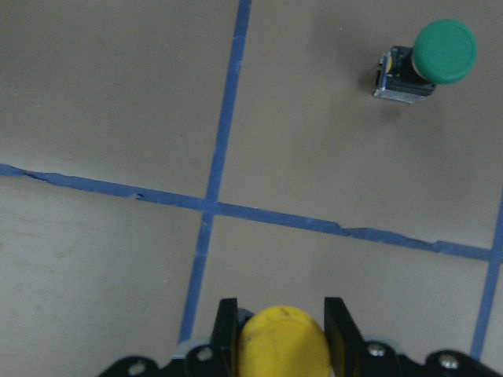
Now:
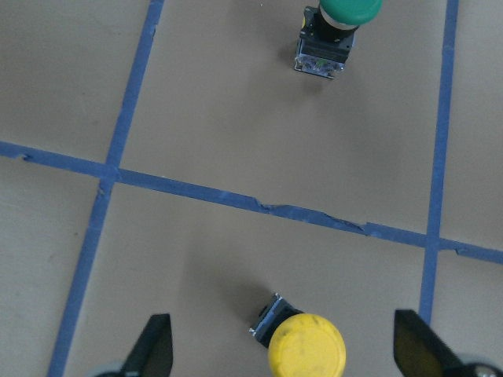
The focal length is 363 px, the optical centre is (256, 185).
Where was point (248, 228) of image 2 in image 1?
[332, 250]
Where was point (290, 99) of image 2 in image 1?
[368, 128]
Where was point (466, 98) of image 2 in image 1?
out of view
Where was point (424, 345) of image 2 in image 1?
on the gripper
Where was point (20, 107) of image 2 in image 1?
[126, 150]
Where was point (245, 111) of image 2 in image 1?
[326, 143]
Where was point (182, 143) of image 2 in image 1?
[271, 176]
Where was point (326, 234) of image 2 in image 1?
[400, 253]
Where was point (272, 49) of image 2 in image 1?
[351, 78]
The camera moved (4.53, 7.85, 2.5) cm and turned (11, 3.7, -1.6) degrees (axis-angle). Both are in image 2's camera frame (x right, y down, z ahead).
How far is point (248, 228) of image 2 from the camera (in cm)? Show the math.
In image 1: (332, 250)
Lens distortion: small
With the camera's turn undone = (332, 250) rotated by (-11, -3.7, 1.6) degrees = (308, 326)
Shift in y = 326 - 228 = 98 px
Pixels from centre = 326 - 185 = 141 px
Depth = (focal length * move down - pixels from centre * move ahead) / shift = (363 * 7.85 - 141 * 2.5) / 98 = (2849.55 - 352.5) / 98 = 2497.05 / 98 = 25.5 cm
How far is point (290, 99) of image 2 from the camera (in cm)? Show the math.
In image 1: (368, 128)
Lens distortion: small
With the camera's turn undone = (368, 128) rotated by (-11, -3.7, 1.6) degrees = (342, 201)
Shift in y = 201 - 99 = 102 px
Pixels from centre = 201 - 185 = 16 px
Depth = (focal length * move down - pixels from centre * move ahead) / shift = (363 * 7.85 - 16 * 2.5) / 102 = (2849.55 - 40) / 102 = 2809.55 / 102 = 27.5 cm
